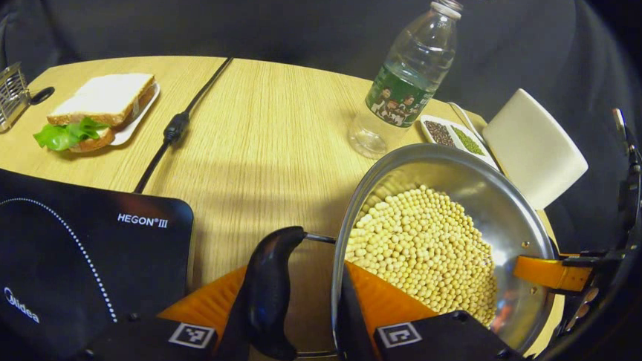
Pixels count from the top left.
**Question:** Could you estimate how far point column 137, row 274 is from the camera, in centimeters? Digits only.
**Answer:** 9.3

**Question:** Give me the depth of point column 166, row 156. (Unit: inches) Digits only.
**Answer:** 7.7

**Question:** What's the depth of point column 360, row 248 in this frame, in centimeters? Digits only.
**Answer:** 18.7

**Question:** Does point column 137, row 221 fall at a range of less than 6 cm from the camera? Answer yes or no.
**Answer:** no

